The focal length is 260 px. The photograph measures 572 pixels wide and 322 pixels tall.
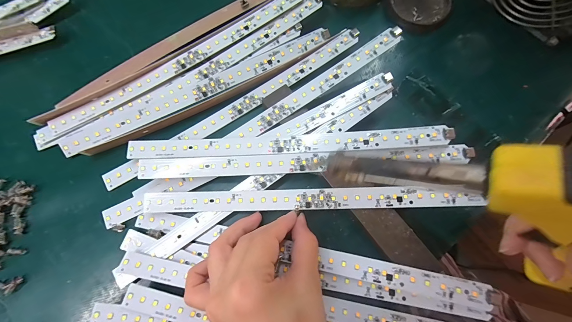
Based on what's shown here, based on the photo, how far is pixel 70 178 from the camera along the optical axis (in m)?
0.237

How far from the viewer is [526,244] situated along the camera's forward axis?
155 mm

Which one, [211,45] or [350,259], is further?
[211,45]

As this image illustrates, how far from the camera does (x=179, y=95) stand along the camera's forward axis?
0.259m

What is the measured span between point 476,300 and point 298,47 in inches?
10.46

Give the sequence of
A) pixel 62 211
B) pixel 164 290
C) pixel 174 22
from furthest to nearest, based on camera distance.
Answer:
1. pixel 174 22
2. pixel 62 211
3. pixel 164 290

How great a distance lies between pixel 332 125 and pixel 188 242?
163 millimetres

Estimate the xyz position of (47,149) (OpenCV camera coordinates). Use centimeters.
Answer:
(-22.9, -1.1, 24.6)

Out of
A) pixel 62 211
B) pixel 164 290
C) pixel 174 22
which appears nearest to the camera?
pixel 164 290

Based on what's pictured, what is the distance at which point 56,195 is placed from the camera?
9.21 inches

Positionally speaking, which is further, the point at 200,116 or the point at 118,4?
the point at 118,4

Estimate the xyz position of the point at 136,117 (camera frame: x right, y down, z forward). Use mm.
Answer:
(-148, -43, 253)

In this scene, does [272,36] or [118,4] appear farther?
[118,4]

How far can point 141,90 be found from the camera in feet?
0.849

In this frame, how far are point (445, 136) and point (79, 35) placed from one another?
385 mm

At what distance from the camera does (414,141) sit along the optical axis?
21.9cm

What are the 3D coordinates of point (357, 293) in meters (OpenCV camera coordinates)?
(0.056, 0.105, 0.201)

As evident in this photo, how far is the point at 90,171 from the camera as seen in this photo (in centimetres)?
23.9

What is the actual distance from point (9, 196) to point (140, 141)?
11.9 centimetres

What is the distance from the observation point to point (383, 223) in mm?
213

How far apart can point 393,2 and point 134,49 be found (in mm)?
288

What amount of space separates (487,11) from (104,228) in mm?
455

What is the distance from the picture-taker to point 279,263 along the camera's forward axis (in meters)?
0.210
